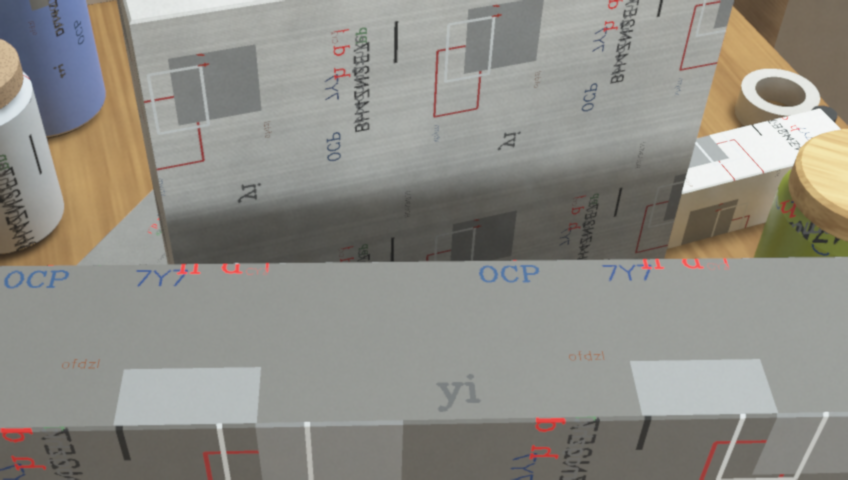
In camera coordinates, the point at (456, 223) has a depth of 0.384 metres.
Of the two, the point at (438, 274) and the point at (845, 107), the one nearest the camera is the point at (438, 274).
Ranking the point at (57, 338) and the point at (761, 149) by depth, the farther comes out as the point at (761, 149).
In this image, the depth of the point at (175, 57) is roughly 0.300 metres.
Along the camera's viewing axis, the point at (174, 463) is 0.277 metres out.
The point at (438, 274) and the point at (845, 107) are 0.924 metres apart.
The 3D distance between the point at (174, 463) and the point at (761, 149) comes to 0.431 metres.
